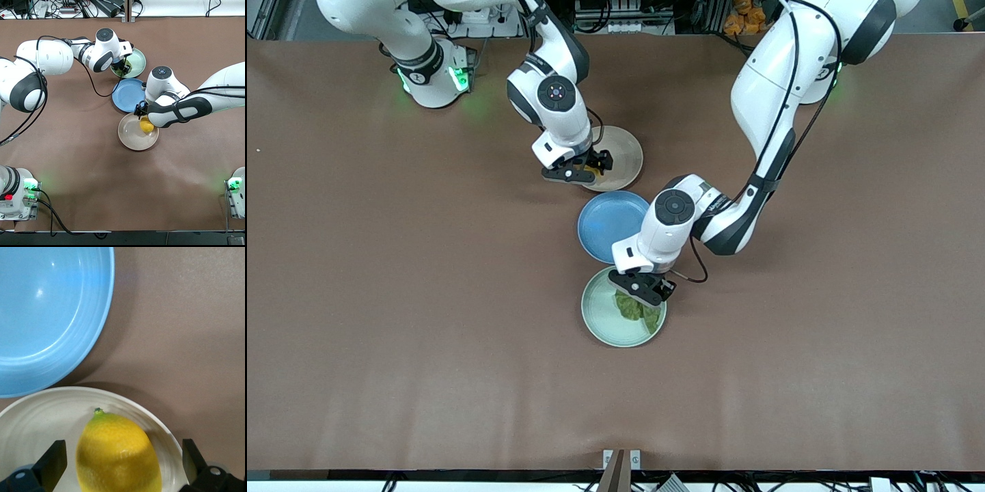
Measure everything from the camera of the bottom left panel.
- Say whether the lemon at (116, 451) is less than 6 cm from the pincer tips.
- Yep.
